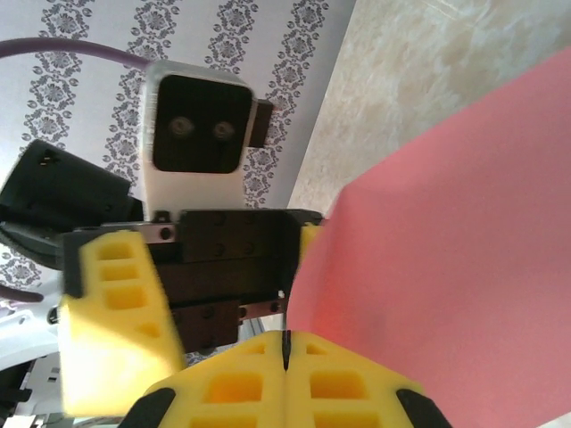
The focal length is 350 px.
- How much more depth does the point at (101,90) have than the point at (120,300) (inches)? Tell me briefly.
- By about 21.0 inches.
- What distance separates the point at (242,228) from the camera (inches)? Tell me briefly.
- About 6.8 inches from the camera.
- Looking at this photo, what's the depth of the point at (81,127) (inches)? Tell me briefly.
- 25.4 inches from the camera.
